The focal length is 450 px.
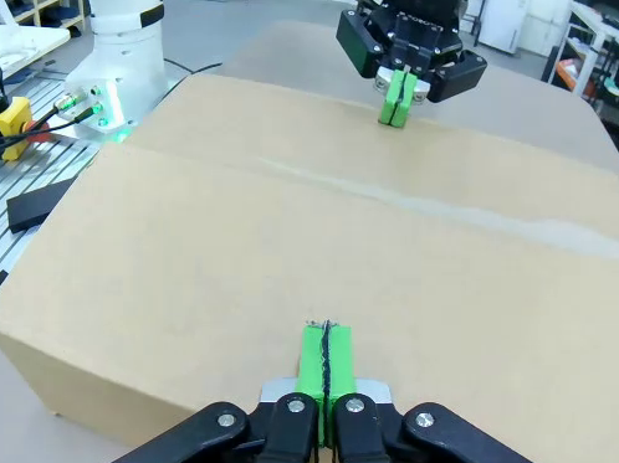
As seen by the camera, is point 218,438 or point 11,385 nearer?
point 218,438

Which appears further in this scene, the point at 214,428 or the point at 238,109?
the point at 238,109

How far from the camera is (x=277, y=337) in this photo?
165 mm

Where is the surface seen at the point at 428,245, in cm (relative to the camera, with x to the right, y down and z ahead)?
(5.7, 0.7, 21.1)

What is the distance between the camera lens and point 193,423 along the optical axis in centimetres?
9.3

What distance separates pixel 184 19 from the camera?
3075 mm

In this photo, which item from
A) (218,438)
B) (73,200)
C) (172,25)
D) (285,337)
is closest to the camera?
(218,438)

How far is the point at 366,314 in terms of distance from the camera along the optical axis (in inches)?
6.94

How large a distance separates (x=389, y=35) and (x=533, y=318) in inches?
9.59

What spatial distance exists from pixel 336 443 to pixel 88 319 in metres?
0.117

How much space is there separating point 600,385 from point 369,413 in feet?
0.416

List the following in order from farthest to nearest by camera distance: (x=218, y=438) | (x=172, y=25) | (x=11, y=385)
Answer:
(x=172, y=25) → (x=11, y=385) → (x=218, y=438)

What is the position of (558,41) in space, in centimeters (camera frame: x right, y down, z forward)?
(225.1, -170.9, 338.9)

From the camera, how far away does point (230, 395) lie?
0.482 ft

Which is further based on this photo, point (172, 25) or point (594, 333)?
point (172, 25)

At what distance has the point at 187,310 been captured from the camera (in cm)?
17.0

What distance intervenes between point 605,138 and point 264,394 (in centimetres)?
68.6

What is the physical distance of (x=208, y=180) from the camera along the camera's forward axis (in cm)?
22.3

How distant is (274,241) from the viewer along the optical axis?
19.9cm

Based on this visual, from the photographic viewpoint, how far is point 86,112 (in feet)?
2.083

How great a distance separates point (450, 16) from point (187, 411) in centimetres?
34.2

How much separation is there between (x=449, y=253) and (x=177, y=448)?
0.525 ft

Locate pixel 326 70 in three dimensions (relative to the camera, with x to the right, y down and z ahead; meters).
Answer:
(0.023, -0.223, 0.595)
